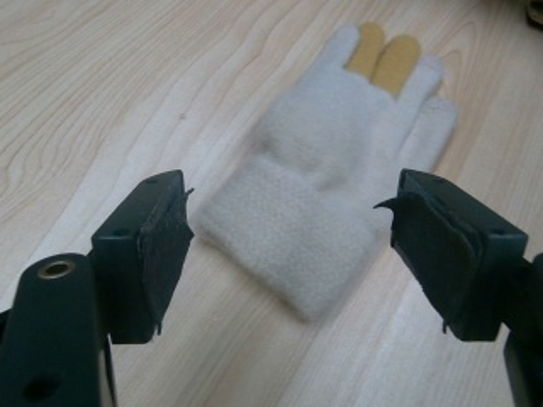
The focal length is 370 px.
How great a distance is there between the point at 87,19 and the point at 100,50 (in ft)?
0.100

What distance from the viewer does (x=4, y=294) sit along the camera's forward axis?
0.159 metres

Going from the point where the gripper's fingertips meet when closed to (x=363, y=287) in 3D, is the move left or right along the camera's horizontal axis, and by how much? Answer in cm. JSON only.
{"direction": "right", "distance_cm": 3.7}

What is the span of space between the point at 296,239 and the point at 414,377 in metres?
0.081

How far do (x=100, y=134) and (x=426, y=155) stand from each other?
0.184 meters

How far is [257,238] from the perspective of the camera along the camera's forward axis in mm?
167

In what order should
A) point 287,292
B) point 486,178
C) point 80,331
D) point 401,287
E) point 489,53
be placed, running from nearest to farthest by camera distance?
point 80,331, point 287,292, point 401,287, point 486,178, point 489,53

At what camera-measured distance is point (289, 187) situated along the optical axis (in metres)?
0.176

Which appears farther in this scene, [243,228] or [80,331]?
[243,228]

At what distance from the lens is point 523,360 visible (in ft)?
0.222

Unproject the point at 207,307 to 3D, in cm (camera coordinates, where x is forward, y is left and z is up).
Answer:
(16.7, 2.9, -4.8)

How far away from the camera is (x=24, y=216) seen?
175mm

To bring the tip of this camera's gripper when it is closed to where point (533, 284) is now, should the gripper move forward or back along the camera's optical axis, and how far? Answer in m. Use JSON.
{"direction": "back", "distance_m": 0.043}

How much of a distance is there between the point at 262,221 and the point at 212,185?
40mm

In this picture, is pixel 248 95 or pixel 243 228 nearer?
pixel 243 228

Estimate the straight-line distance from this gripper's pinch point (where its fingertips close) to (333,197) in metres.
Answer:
0.075

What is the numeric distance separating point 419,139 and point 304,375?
0.145 metres

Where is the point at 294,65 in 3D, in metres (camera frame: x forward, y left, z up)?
(0.241, -0.015, 0.090)

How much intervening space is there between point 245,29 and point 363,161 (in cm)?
12.8

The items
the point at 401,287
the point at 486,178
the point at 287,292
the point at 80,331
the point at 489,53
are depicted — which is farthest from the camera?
the point at 489,53

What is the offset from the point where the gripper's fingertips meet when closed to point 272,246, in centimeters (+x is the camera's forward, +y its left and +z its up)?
(5.5, 0.8, -1.8)

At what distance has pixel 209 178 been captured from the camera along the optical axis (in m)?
0.196

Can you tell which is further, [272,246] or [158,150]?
[158,150]

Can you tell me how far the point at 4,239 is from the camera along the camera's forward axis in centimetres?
16.9

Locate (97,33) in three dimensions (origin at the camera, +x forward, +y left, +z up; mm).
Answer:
(234, 112, 110)

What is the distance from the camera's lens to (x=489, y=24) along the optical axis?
0.942 feet

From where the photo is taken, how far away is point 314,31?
0.258 meters
